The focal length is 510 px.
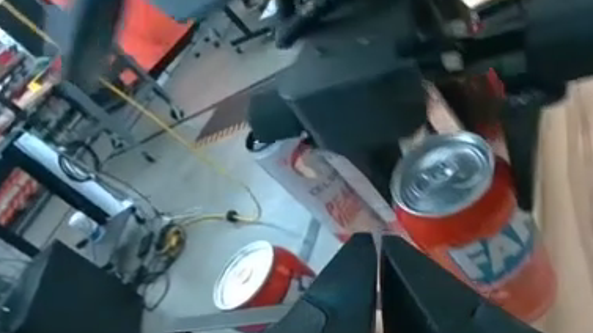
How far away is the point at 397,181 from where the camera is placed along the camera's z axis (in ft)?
0.90

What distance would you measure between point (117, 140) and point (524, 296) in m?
4.86

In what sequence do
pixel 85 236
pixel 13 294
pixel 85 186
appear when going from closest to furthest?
1. pixel 13 294
2. pixel 85 186
3. pixel 85 236

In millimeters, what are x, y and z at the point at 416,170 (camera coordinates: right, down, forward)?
(65, 2, 273)

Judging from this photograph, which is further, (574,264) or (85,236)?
(85,236)

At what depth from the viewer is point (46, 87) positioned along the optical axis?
3.80 m

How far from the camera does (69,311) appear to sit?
7.339 ft

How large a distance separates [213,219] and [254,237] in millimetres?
498

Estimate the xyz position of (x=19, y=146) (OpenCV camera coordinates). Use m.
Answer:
(-1.658, -0.118, 3.158)

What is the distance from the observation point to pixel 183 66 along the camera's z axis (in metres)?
5.56

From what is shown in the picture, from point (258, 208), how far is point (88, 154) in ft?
5.01

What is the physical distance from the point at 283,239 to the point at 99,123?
2.92 meters

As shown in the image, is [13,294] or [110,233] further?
[110,233]

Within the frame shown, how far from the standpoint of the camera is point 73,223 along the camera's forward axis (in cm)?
361.5

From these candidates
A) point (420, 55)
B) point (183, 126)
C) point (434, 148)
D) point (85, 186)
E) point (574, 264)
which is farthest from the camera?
point (183, 126)

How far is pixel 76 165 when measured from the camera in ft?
10.98

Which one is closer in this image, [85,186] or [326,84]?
[326,84]

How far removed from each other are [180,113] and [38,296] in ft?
8.65

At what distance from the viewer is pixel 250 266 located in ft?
1.18

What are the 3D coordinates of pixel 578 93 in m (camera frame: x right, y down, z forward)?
(0.284, -0.074, 0.493)

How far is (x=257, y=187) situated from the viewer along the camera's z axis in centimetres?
277.6

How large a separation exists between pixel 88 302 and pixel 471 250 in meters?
2.45

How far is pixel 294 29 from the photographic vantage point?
0.22 meters
